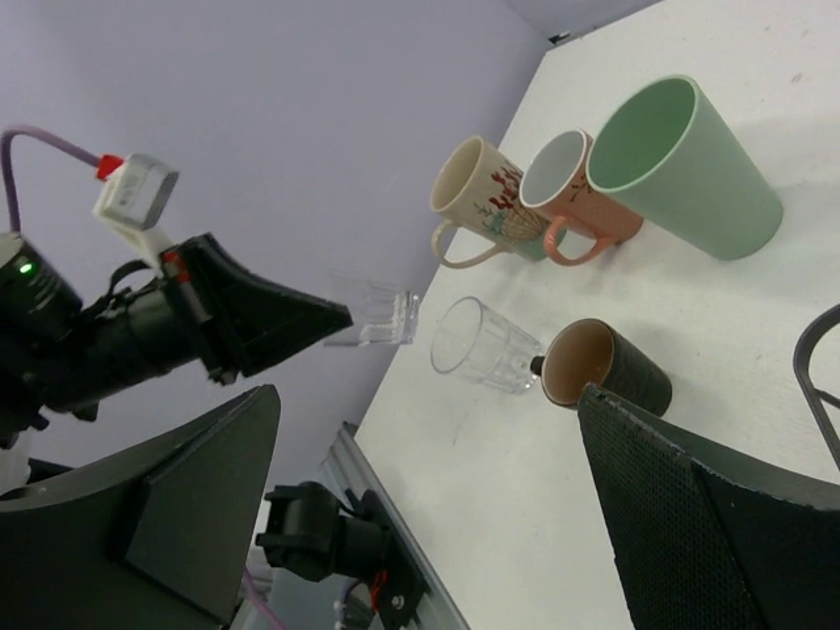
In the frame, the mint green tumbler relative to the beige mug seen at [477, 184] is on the right.
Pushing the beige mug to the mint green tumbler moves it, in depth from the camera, closer
